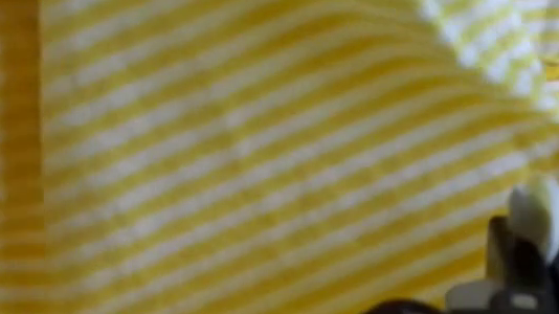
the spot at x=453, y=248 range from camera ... 18.5 cm.
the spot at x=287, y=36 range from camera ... 19.4 cm.
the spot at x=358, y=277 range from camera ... 19.6 cm.
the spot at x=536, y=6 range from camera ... 26.4 cm.
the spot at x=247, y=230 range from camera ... 20.8 cm.
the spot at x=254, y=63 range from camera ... 19.8 cm.
